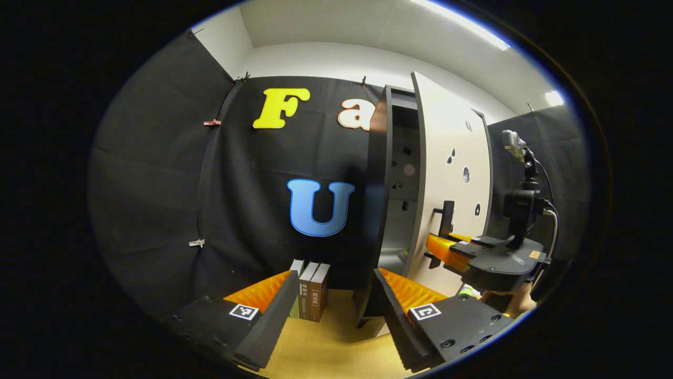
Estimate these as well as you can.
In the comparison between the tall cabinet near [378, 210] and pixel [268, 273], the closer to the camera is the tall cabinet near [378, 210].
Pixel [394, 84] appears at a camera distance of 92.5 cm.
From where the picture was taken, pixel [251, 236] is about 77.1 cm away.
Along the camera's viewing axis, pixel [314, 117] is 83.9 cm out.
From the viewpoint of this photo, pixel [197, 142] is 65.5 cm away.
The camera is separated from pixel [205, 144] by 71.6 cm.
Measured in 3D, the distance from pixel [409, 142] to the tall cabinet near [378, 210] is 49.1 cm.
